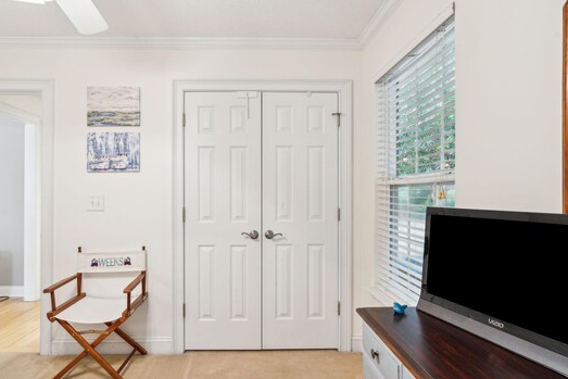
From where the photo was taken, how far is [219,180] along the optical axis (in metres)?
2.60

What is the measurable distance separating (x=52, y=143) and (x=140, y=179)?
742mm

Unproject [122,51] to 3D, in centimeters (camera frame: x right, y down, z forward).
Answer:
(-129, -110, 254)

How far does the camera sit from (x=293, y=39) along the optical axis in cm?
260

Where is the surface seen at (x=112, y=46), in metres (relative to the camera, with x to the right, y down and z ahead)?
(-1.37, -1.14, 2.52)

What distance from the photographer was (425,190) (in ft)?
6.34

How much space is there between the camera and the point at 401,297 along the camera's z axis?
209cm

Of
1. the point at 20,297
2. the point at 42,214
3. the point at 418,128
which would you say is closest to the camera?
the point at 418,128

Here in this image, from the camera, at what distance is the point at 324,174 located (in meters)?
2.67

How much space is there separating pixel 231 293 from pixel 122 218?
106cm

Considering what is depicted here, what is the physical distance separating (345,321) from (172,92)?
7.60 ft

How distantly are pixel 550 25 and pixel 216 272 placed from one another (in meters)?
2.37

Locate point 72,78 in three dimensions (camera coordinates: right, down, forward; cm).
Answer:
(-168, -88, 251)

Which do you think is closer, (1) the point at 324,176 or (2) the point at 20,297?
(1) the point at 324,176

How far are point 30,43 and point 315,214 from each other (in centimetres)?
263

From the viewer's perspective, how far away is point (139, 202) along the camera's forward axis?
2538 mm

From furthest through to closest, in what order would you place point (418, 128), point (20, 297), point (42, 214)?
point (20, 297), point (42, 214), point (418, 128)

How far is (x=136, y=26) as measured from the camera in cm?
236

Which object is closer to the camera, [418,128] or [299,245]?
[418,128]

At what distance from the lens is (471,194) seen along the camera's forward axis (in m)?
1.45

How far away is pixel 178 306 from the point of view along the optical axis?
8.41ft

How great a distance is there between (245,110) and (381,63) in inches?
41.6

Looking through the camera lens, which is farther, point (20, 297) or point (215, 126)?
point (20, 297)
